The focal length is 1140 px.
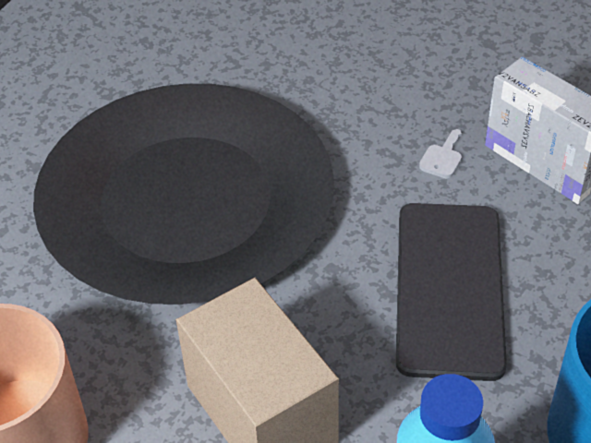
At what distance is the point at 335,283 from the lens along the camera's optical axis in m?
0.77

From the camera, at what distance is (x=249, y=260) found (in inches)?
30.33

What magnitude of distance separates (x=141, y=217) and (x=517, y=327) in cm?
27.2

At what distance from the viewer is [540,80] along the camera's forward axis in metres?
0.80

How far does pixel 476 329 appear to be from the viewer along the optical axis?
73.2 centimetres

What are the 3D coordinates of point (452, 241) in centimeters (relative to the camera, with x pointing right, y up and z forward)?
(10.7, -1.4, 78.1)

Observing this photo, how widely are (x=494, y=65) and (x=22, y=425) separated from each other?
0.49m

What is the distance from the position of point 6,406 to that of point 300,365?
0.20 meters

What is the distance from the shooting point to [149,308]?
0.76m

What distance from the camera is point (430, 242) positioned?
0.78m

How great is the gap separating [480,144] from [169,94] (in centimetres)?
24.0

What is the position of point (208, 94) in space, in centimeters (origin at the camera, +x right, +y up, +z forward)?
(-6.7, 9.8, 87.4)

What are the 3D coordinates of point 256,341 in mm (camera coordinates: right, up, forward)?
(-22, -69, 652)

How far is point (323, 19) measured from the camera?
3.130 ft

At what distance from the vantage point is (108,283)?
75.5 cm

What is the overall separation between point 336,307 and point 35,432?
223 millimetres

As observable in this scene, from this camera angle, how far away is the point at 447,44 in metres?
0.93

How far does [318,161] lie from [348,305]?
0.12m
